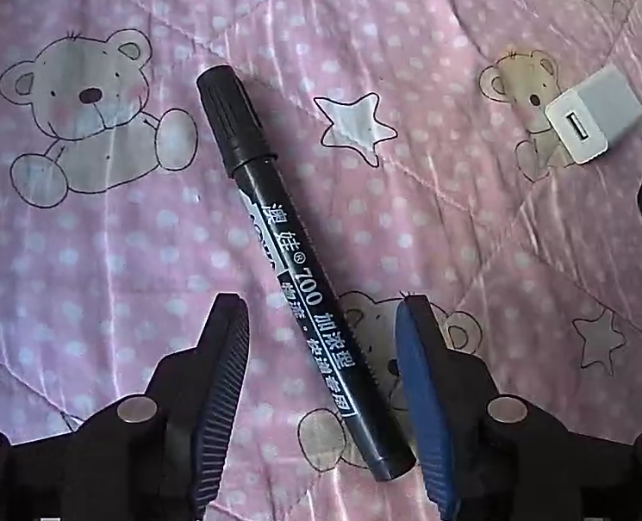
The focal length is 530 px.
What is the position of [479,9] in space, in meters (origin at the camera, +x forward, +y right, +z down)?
(0.205, 0.070, -0.108)

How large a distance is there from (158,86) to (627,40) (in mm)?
249

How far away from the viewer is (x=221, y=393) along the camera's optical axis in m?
0.097

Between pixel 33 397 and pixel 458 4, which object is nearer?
pixel 33 397

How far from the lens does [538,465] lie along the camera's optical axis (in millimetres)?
69

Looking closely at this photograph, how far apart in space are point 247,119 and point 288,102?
0.071 feet

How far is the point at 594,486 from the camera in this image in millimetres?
69

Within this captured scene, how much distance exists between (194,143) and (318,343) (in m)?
0.070

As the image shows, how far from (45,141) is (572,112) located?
196 mm

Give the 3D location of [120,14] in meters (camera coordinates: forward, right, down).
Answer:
(0.155, -0.068, -0.081)

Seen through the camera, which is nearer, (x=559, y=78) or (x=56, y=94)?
(x=56, y=94)

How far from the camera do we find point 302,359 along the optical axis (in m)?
0.151

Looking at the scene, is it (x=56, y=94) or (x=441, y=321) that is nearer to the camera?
(x=56, y=94)

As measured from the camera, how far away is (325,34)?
176mm

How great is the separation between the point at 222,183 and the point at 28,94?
0.069m

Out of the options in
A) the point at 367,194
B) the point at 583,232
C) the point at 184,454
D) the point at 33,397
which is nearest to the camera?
the point at 184,454

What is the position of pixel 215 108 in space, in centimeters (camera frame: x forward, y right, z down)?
(15.1, -3.2, -4.5)

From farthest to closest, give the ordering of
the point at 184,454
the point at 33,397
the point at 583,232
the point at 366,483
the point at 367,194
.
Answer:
the point at 583,232
the point at 367,194
the point at 366,483
the point at 33,397
the point at 184,454

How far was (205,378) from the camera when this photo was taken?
92mm

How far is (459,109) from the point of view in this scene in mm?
188

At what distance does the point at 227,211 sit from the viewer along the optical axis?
154mm

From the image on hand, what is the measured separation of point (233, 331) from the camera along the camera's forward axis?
4.36 inches

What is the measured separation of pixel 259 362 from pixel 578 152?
0.506 ft
